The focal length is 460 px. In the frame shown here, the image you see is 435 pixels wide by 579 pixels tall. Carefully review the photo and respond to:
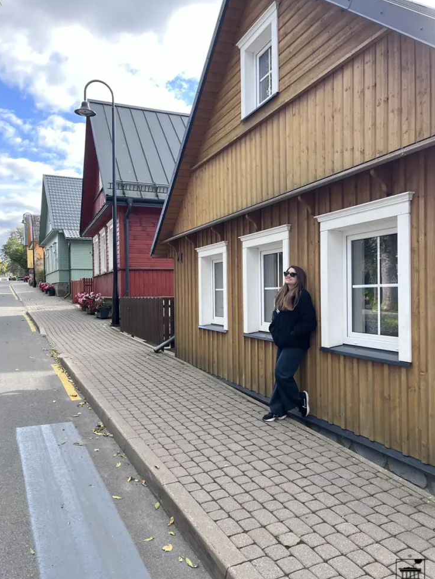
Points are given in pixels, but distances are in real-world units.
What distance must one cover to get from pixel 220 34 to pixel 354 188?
405 centimetres

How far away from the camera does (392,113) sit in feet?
13.4

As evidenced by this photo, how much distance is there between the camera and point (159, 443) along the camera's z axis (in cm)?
485

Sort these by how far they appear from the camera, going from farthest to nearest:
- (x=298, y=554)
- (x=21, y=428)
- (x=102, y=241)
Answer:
(x=102, y=241) > (x=21, y=428) > (x=298, y=554)

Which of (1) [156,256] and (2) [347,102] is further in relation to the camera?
(1) [156,256]

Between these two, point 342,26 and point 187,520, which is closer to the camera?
point 187,520

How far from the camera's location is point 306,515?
3.40m

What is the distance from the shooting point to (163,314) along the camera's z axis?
1110 cm

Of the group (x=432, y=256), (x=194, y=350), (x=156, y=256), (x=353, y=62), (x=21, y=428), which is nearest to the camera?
(x=432, y=256)

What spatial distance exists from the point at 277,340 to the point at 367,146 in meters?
2.28

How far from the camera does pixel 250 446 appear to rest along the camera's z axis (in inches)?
189

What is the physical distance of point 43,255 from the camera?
4185 cm

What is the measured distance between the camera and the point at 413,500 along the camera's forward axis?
3.63 meters

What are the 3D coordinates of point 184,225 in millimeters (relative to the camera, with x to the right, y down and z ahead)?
(-647, -1257, 9079)

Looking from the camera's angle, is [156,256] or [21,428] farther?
[156,256]

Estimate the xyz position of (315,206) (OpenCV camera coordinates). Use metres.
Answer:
(1.10, -0.93, 5.21)

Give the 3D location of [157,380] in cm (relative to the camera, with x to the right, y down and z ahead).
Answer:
(-102, 154, 780)

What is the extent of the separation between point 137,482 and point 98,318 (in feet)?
46.6

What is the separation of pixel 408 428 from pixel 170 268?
566 inches

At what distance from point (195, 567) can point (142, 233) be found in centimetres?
1494

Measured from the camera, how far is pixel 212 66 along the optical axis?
7.44 m

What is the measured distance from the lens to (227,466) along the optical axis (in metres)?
4.29

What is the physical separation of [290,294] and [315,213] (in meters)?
0.95
